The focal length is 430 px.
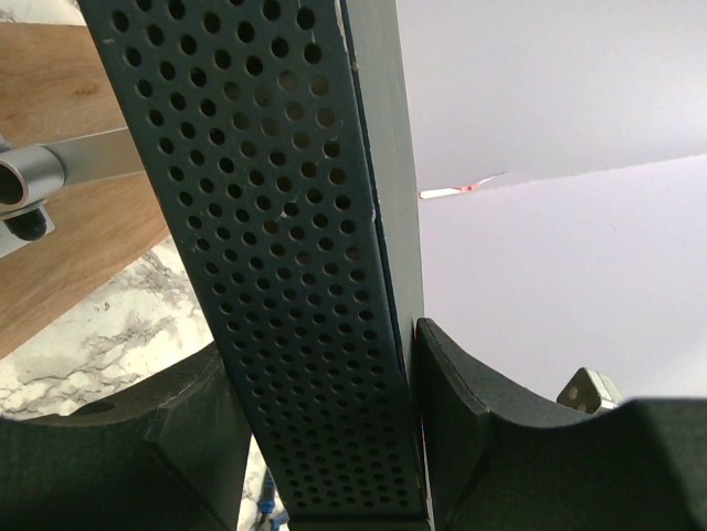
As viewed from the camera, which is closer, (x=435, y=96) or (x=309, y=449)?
(x=309, y=449)

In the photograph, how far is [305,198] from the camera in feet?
0.26

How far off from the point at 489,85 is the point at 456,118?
0.08 metres

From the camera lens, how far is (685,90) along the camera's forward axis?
66.0cm

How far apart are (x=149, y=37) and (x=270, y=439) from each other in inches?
3.71

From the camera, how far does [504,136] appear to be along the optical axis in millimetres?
756

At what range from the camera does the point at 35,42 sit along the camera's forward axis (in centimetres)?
36.6

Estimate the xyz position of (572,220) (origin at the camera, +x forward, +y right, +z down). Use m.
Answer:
(0.826, 0.413, -0.096)

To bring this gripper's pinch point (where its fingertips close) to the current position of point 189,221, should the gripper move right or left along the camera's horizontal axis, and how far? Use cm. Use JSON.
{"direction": "left", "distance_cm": 2.7}

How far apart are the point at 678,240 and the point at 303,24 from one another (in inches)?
35.80

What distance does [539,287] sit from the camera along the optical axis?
0.80 metres

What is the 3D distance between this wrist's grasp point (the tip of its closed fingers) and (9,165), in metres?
0.25

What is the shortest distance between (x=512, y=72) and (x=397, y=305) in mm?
644

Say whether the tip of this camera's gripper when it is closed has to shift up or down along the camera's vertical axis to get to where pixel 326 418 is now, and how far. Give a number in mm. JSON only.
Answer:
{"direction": "down", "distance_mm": 18}

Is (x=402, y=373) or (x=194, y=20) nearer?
(x=194, y=20)

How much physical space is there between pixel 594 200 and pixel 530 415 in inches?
34.89

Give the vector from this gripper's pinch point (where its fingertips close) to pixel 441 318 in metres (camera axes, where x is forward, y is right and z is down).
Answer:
(0.683, 0.168, 0.072)

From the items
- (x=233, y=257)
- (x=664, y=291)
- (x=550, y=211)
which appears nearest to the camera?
(x=233, y=257)

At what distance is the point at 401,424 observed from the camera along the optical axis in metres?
0.10

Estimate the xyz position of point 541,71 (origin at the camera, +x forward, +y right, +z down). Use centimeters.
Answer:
(62.1, 26.7, -28.8)

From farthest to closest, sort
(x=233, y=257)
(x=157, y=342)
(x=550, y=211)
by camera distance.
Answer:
(x=550, y=211) → (x=157, y=342) → (x=233, y=257)

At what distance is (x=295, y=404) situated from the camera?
0.347 ft

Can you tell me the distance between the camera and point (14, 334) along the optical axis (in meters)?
0.32

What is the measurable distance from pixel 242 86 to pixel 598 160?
2.996ft

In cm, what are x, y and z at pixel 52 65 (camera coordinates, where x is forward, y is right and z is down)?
(37.8, -26.9, -18.1)

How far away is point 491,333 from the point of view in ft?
2.62
